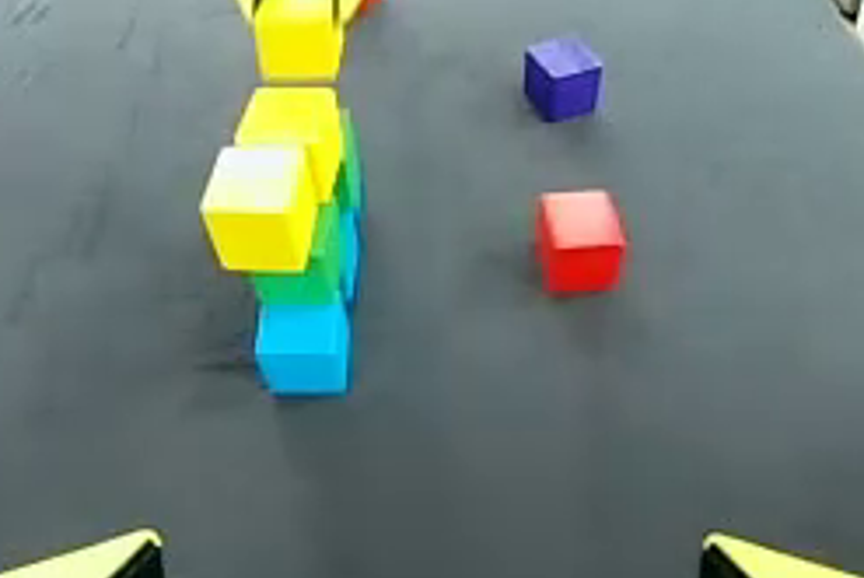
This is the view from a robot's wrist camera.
Suppose the green cube at <320, 278> gets towed away from the purple cube at <561, 68>. Which side of the green cube at <320, 278> is at the front, right or left? Answer: left
If the items were listed from top to bottom as they appear in the image, would the purple cube at <561, 68> come after the red cube at <578, 225>? Answer: no
With image rows numbered from the top starting at zero, is the row number of the placed yellow cube at <299, 33> larger than that of the green cube at <320, 278>? Answer: no
If each object's y is its pixel distance from the top edge of the image, which is farther from zero, the green cube at <320, 278> or the purple cube at <561, 68>? Answer: the green cube
If the green cube at <320, 278> and the purple cube at <561, 68> were packed into a tray keeping their left-to-right order from the photo, which end would the green cube at <320, 278> go in, left or right? Answer: left
